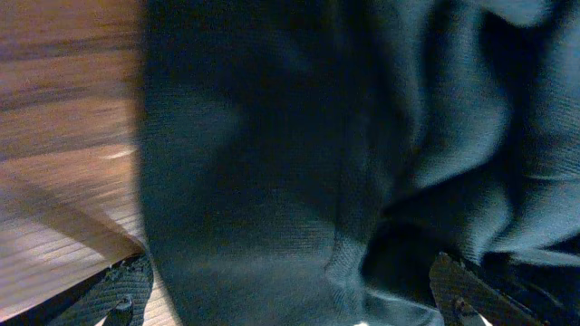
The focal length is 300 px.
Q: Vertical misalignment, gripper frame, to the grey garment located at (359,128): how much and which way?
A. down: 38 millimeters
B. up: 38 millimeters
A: B
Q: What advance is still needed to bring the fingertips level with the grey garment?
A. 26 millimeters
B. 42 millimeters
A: A
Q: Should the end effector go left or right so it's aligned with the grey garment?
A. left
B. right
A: B
